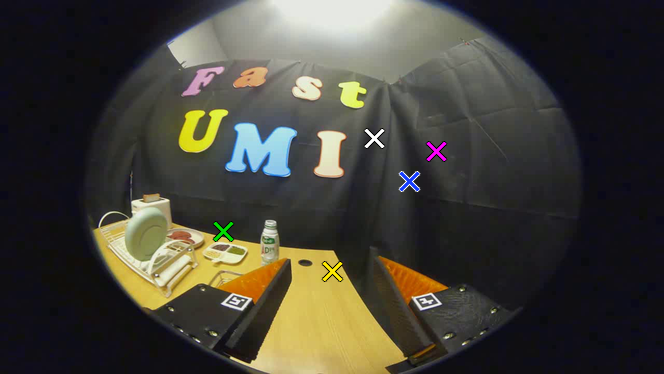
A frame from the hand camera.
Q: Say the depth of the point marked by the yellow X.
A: The camera is 54.0cm from the point marked by the yellow X.
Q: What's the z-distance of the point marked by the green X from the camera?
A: The point marked by the green X sits about 74.7cm away.
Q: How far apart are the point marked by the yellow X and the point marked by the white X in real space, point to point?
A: I get 89.0cm.
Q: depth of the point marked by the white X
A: Maybe 100.3cm.
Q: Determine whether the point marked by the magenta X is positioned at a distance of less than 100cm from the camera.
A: Yes
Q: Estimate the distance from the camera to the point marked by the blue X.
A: Around 79.4cm.
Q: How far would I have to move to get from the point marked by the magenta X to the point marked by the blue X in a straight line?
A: They're about 22.4cm apart.
